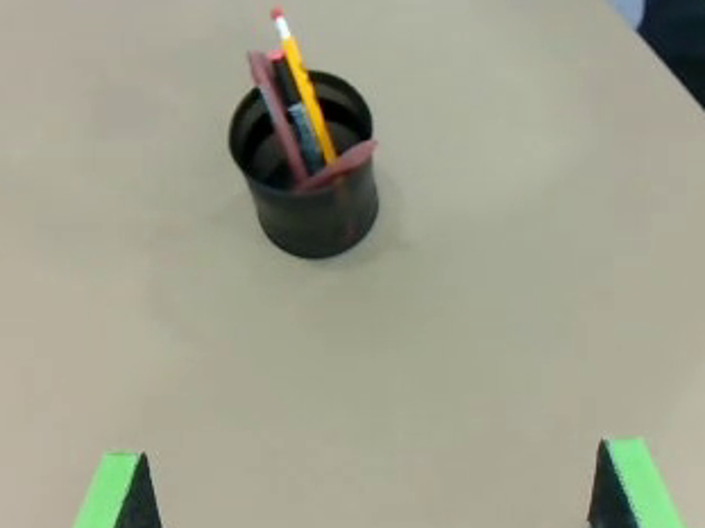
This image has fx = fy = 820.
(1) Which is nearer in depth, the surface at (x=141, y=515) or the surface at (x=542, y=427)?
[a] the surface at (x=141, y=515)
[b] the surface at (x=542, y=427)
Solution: [a] the surface at (x=141, y=515)
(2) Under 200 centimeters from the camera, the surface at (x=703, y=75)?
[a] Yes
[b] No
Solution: [a] Yes
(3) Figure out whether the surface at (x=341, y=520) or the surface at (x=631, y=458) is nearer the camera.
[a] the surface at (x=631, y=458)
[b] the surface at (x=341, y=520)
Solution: [a] the surface at (x=631, y=458)
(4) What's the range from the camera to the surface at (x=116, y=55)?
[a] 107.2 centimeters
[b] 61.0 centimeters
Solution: [b] 61.0 centimeters
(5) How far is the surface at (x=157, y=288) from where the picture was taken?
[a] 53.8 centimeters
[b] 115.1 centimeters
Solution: [a] 53.8 centimeters
